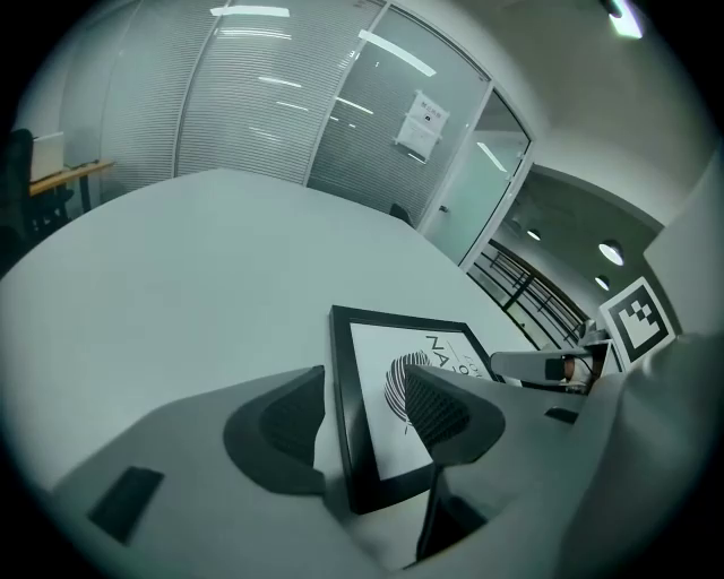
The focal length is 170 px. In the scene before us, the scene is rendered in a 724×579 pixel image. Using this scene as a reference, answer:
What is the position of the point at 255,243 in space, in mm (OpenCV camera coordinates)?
(-156, -62, 221)

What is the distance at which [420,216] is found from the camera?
4.994 ft

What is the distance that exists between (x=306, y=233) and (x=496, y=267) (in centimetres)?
271.4

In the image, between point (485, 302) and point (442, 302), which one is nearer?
point (442, 302)

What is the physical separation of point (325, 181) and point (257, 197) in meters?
0.931

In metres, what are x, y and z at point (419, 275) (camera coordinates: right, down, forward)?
(0.122, -0.024, 0.358)

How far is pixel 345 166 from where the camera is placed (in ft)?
3.631

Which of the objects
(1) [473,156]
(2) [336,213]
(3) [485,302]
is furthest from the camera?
(1) [473,156]

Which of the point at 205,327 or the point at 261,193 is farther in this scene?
the point at 261,193

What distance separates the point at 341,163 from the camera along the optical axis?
1.083 meters

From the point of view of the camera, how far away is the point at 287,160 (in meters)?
0.970

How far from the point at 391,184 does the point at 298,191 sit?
96.2 cm

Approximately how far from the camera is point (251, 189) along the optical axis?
16.86 inches

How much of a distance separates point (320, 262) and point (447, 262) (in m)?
0.477

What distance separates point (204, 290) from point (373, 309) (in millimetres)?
186

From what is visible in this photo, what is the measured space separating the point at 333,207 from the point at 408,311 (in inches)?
19.04

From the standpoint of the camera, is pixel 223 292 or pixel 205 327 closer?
pixel 205 327

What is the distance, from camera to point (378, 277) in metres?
0.281

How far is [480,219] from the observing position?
5.962 ft

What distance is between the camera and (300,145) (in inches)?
36.56

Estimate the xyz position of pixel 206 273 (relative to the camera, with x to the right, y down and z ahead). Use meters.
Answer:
(-0.167, -0.014, 0.145)

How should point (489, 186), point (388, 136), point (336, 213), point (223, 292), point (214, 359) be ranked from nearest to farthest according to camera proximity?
point (214, 359), point (223, 292), point (336, 213), point (388, 136), point (489, 186)

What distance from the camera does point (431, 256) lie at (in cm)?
53.8
